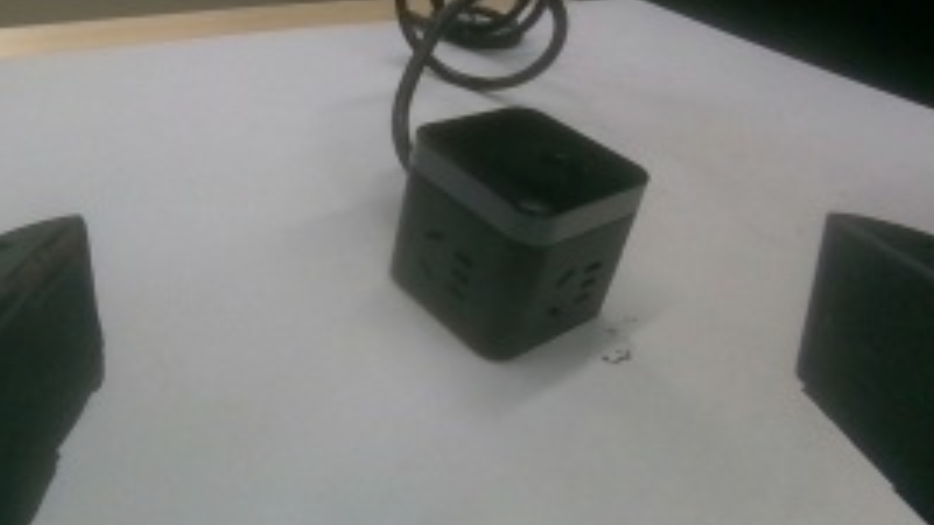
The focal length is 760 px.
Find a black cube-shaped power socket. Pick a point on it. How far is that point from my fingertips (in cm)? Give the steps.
Where the fingertips would meet: pixel (439, 246), depth ≈ 11.4 cm
Black cube-shaped power socket: pixel (519, 194), depth ≈ 21.8 cm
Forward = object depth - fingertip depth = 21.8 - 11.4 = 10.4 cm
Right of the fingertips ≈ 3.2 cm
Down from the fingertips ≈ -0.8 cm
Distance = √(forward² + right² + down²) = √(10.4² + 3.2² + (-0.8)²) = 10.9 cm
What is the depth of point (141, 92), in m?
0.370
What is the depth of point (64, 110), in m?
0.343
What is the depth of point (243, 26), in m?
0.530
